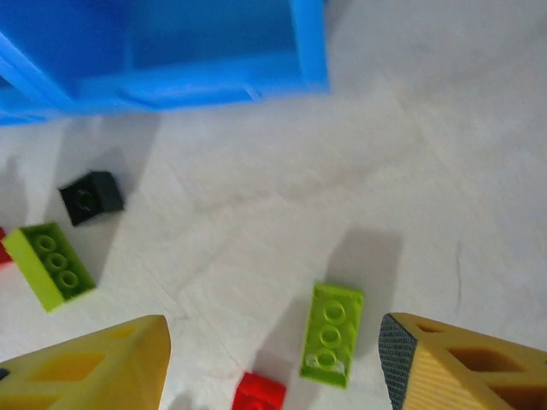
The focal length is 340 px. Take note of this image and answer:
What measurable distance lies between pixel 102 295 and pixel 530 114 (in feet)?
1.021

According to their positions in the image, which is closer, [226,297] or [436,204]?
[436,204]

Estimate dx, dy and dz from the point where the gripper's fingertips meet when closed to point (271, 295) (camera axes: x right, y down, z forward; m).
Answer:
(0.000, 0.026, 0.137)

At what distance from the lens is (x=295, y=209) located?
0.221 meters

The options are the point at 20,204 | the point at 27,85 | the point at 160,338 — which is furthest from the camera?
the point at 20,204

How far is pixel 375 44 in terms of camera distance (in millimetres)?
200

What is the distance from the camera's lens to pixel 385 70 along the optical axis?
200 mm

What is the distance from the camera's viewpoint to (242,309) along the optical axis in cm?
23.6

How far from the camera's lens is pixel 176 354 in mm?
251

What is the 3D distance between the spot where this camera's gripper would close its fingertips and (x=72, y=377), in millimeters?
49

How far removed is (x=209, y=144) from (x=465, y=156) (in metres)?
0.160

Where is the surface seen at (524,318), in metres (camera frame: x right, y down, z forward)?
(0.150, 0.066, 0.196)

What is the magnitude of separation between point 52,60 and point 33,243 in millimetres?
138

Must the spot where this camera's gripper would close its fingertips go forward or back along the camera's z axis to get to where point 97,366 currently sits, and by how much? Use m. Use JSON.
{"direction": "back", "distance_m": 0.027}

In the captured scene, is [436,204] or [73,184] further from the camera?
[73,184]

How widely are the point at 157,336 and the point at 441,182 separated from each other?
0.180 m

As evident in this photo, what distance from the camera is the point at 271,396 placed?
216 millimetres

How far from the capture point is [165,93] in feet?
0.603

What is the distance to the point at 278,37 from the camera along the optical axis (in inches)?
8.26

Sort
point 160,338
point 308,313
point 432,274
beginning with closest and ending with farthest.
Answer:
point 160,338 < point 432,274 < point 308,313

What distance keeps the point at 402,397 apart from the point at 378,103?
16.7cm

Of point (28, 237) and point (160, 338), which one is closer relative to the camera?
point (160, 338)

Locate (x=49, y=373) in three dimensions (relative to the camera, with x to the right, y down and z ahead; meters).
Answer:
(-0.044, 0.033, 0.066)

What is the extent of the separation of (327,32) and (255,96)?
6.6cm

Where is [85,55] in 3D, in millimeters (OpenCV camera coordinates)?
(-107, -87, 193)

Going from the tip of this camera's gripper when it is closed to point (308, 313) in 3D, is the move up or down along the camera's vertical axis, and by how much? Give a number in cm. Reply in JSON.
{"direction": "down", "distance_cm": 3.7}

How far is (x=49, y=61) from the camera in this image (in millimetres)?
170
